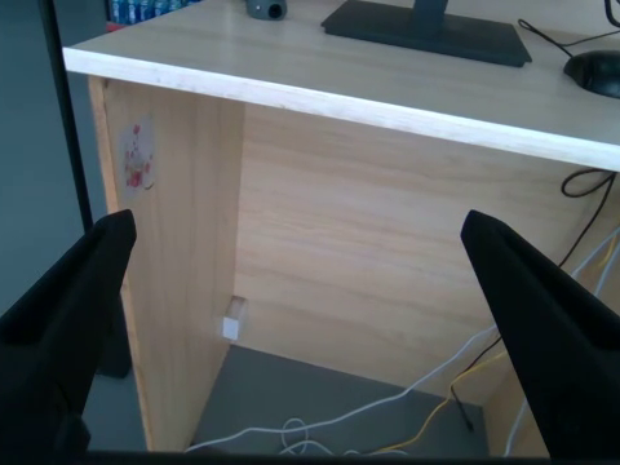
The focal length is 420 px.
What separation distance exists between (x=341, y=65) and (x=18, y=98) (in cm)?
237.4

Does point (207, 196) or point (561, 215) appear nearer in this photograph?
point (207, 196)

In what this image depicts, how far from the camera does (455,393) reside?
3.817 feet

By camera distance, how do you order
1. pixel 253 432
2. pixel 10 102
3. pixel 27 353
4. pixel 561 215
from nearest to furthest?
1. pixel 27 353
2. pixel 561 215
3. pixel 253 432
4. pixel 10 102

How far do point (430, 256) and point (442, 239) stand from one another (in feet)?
0.158

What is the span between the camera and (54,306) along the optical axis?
0.087 meters

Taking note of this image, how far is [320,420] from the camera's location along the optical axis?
3.538ft

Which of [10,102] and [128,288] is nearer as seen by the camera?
[128,288]

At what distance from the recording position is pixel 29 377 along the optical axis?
0.068 meters

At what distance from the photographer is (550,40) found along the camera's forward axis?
588 mm

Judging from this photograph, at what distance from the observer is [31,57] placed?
2333mm

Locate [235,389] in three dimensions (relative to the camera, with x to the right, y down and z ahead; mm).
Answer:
(-203, 427, 1106)

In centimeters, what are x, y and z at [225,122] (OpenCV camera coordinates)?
(-14.6, -18.7, 70.9)

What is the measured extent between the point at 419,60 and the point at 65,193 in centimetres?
161.3

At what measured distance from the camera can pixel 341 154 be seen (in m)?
0.825

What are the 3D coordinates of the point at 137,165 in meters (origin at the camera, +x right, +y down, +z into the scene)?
(-0.199, -0.075, 0.465)

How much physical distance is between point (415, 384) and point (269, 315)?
0.441m

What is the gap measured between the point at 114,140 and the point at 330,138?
1.547 ft

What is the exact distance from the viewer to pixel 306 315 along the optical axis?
1090 mm

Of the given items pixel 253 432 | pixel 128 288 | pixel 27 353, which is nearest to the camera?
pixel 27 353

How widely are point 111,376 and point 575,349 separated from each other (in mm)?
1233

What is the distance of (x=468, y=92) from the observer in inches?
14.46

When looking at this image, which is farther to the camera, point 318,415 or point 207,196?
point 318,415
